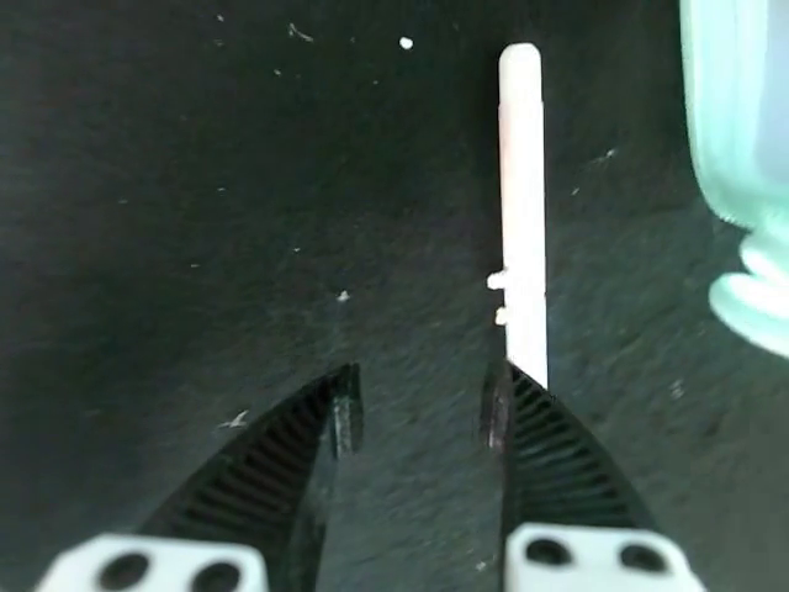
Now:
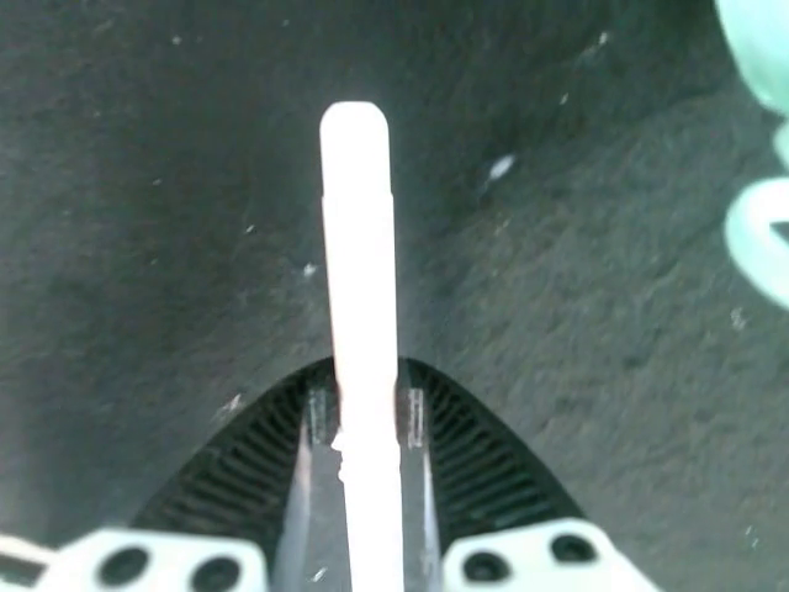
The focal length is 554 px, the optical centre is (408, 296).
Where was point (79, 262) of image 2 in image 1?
[118, 254]
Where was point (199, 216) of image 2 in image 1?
[253, 230]
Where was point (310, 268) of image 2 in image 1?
[343, 295]
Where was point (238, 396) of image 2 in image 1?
[242, 414]
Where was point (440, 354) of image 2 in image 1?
[440, 393]
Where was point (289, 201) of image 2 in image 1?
[340, 231]
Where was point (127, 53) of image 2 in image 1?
[230, 72]
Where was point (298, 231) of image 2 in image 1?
[341, 259]
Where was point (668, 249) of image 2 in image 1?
[633, 324]
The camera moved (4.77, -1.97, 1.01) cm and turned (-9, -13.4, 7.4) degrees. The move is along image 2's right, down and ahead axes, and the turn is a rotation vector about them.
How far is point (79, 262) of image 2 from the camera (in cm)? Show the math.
In image 1: (118, 254)
Lens distortion: small
With the camera's turn undone = (118, 254) rotated by (9, 13.4, -7.4) degrees = (256, 200)
Parallax in x = 256 − 79 = 177 px
Pixels from centre = 256 − 408 = -152 px
Depth = (focal length × move right − pixels from centre × move ahead) ÷ parallax = (554 × 4.77 − (-152) × 1.01) ÷ 177 = (2642.58 − (-153.52)) ÷ 177 = 2796.1 ÷ 177 = 15.8 cm
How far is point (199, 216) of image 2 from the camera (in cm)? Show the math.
In image 1: (253, 230)
Lens distortion: small
With the camera's turn undone = (253, 230) rotated by (9, 13.4, -7.4) degrees = (371, 156)
Parallax in x = 371 − 199 = 172 px
Pixels from centre = 371 − 408 = -37 px
Depth = (focal length × move right − pixels from centre × move ahead) ÷ parallax = (554 × 4.77 − (-37) × 1.01) ÷ 172 = (2642.58 − (-37.37)) ÷ 172 = 2679.95 ÷ 172 = 15.6 cm
